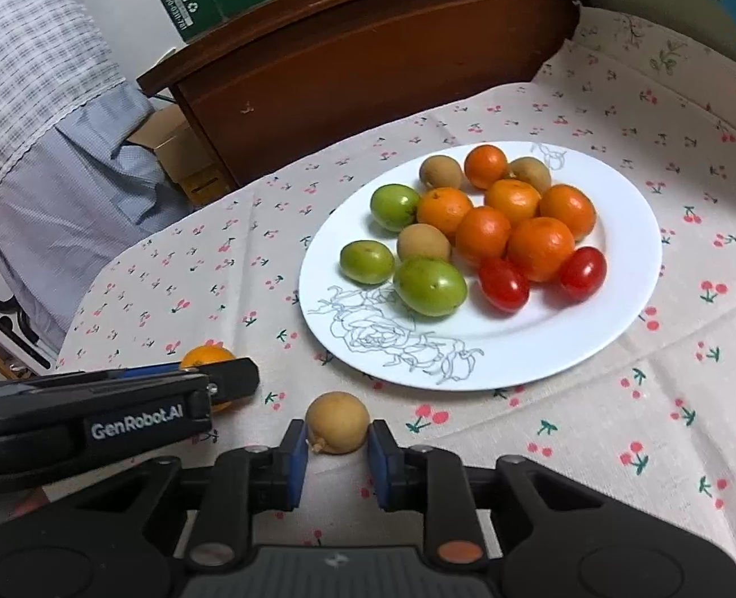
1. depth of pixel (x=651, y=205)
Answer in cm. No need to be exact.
around 21 cm
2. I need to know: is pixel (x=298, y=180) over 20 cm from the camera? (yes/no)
yes
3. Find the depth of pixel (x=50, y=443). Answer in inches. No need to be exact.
around 3 in
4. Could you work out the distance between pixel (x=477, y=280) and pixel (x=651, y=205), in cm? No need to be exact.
around 13 cm
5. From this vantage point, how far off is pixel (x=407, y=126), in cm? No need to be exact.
around 38 cm
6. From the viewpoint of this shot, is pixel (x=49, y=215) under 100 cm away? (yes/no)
yes
